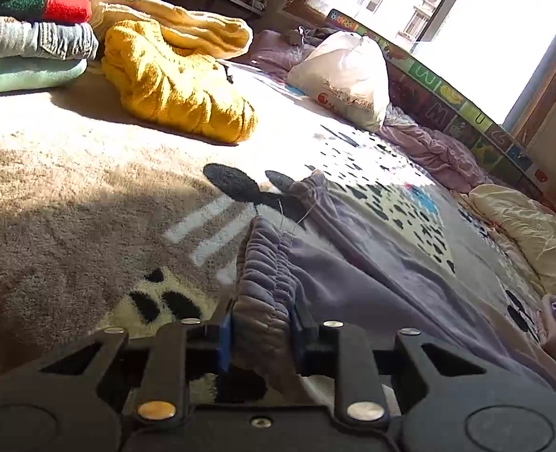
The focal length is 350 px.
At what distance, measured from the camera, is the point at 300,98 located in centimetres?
102.8

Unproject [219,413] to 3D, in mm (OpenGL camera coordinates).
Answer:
(-11, -36, -60)

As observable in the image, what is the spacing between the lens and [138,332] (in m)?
0.163

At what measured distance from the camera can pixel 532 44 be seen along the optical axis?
1396mm

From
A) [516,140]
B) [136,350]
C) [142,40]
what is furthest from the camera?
[516,140]

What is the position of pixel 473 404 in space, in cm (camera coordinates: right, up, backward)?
(4.0, -3.6, -5.6)

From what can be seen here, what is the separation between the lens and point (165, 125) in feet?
1.168

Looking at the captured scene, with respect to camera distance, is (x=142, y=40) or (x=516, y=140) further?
(x=516, y=140)

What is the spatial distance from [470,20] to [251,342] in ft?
6.864

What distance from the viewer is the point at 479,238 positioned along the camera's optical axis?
2.964 ft

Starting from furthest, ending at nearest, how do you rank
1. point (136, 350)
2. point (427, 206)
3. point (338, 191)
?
point (427, 206), point (338, 191), point (136, 350)

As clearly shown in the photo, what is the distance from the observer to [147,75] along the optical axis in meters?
0.316

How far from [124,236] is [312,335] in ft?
0.494

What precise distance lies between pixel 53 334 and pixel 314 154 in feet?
1.671

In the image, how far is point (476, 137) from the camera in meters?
1.589

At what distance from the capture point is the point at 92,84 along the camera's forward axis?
0.346 m

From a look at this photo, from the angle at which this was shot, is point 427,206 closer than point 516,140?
Yes

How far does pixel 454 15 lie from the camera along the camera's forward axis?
4.924 feet

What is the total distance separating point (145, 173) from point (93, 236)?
8.9 cm

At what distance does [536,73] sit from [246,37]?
185.5 centimetres

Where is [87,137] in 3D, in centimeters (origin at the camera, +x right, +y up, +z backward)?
(-16.3, 7.7, -26.4)

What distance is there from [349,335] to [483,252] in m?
0.847

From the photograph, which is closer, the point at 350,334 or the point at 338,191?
the point at 350,334
